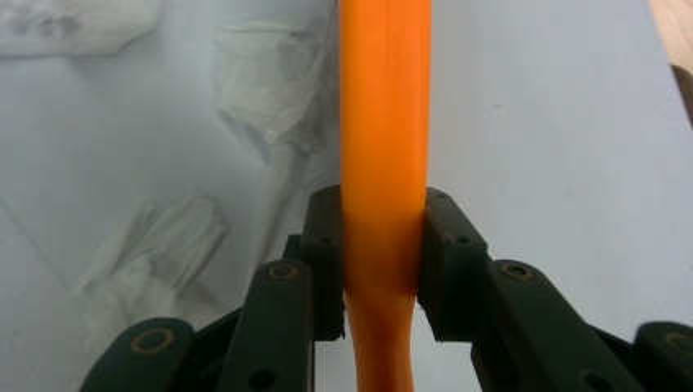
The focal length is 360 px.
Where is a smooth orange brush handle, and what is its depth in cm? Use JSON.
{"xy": [386, 25], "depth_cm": 8.0}
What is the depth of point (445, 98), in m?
0.159
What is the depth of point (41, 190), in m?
0.130
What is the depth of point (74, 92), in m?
0.129
